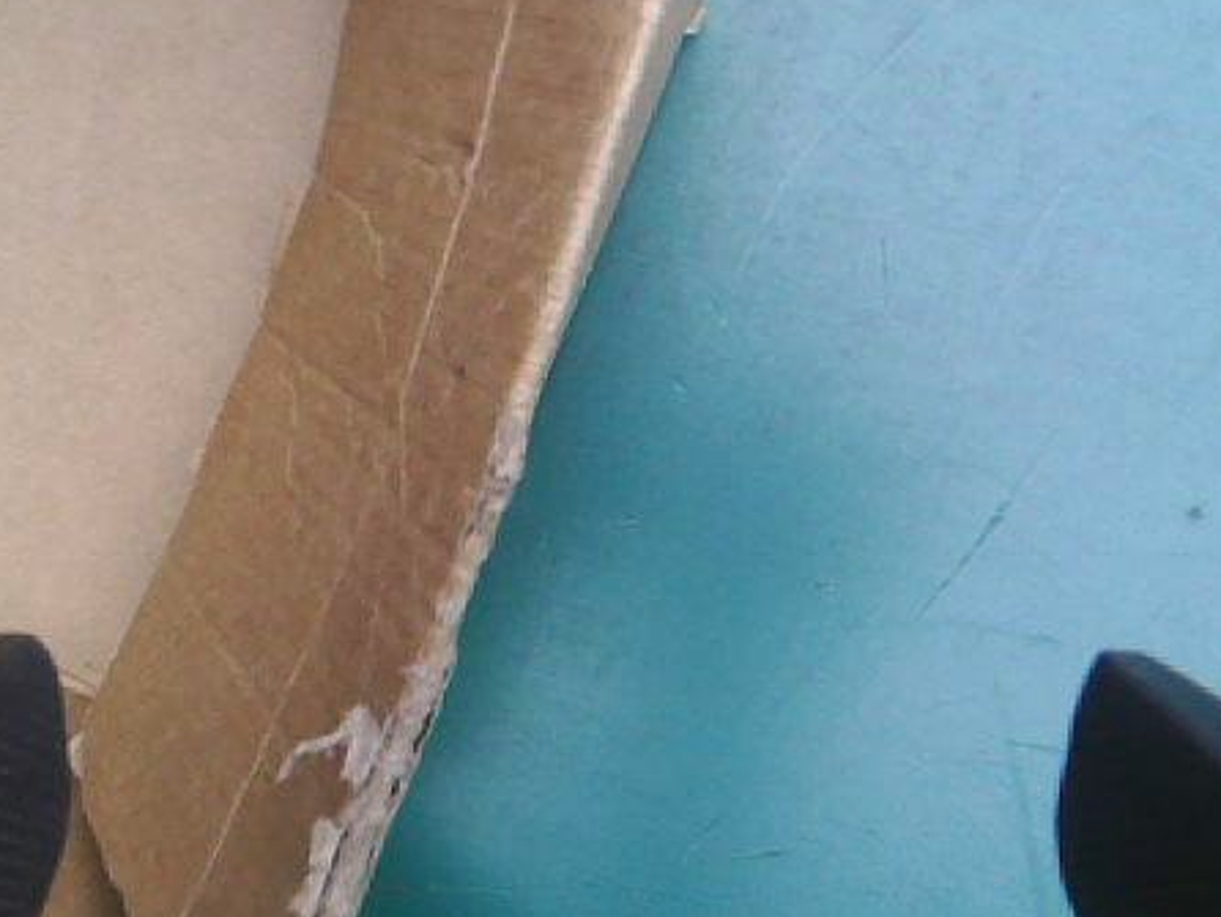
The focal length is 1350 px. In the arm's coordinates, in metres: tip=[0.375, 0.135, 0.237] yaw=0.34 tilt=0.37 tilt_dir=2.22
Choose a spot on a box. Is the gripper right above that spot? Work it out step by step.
Box: pixel (36, 56)
Where the gripper would land: (644, 536)
Gap right in the image ≈ -0.127 m
Gap up in the image ≈ 0.095 m
Image right, in the arm's axes = (cos(yaw), sin(yaw)) = (cos(0.34), sin(0.34)) = (0.943, 0.333)
Image up, in the arm's axes = (-sin(yaw), cos(yaw)) = (-0.333, 0.943)
Move = gap right × image right + gap up × image up = -0.127 × (0.943, 0.333) + 0.095 × (-0.333, 0.943) = (-0.151, 0.047) m
Target = tip + move = (0.375, 0.135) + (-0.151, 0.047) = (0.224, 0.182) m
Length of the move = √((-0.151)² + 0.047²) = 0.158 m
Lined up (within 0.02 m)? 0.158 ≥ 0.02, so no
